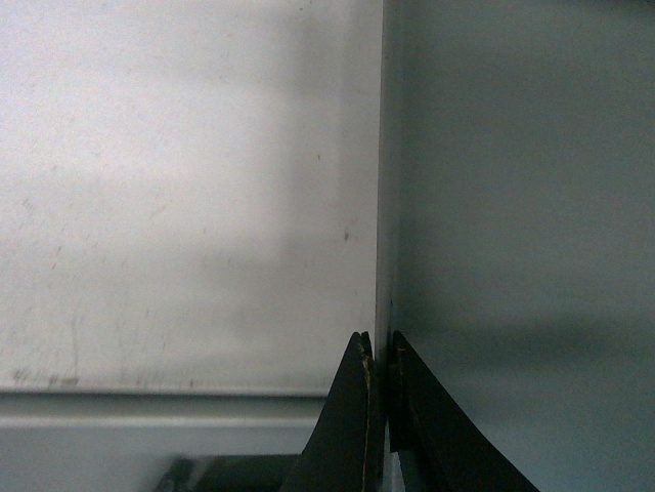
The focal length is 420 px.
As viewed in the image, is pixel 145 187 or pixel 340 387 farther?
pixel 145 187

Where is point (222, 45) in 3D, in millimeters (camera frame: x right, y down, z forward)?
(-33, -60, 118)

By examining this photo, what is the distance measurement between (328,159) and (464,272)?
4.9cm

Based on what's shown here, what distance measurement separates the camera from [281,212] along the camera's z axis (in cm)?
11.3

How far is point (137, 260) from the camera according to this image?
107mm

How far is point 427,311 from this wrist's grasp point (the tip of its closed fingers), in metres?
0.018

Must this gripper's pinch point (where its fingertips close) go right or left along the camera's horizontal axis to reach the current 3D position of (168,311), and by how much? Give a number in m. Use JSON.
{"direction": "left", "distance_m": 0.052}

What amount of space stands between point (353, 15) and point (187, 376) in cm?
11.2

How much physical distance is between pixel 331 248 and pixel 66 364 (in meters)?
0.073

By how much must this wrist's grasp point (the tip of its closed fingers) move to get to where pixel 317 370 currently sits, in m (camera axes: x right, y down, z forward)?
(-0.014, 0.008, 0.008)

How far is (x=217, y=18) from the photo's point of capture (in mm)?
118

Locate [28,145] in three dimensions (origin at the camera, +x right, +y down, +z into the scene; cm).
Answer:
(-8.2, -2.9, 10.8)

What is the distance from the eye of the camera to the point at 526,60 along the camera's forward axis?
0.119 m

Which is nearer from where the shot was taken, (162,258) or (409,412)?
(409,412)

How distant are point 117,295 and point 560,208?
0.395ft

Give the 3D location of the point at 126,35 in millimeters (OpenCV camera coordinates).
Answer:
(-59, -61, 114)

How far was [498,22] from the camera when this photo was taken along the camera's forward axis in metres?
0.118

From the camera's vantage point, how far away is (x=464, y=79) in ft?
0.376

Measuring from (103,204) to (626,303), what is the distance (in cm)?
14.5

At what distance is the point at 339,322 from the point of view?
0.365 feet

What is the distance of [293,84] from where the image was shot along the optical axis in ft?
0.391

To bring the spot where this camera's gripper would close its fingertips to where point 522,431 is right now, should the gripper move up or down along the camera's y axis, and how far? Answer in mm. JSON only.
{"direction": "down", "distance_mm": 23}

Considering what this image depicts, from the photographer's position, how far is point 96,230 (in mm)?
107

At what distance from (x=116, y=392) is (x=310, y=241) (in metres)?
0.062

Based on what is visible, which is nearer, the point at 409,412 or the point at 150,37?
the point at 409,412
